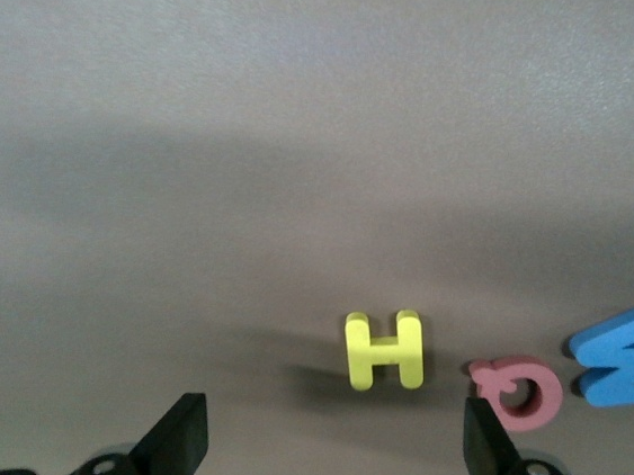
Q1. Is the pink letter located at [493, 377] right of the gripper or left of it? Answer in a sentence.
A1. The side of the gripper that the pink letter located at [493, 377] is on is the right.

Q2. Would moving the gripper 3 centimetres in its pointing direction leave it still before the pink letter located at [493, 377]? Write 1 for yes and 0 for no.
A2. 0

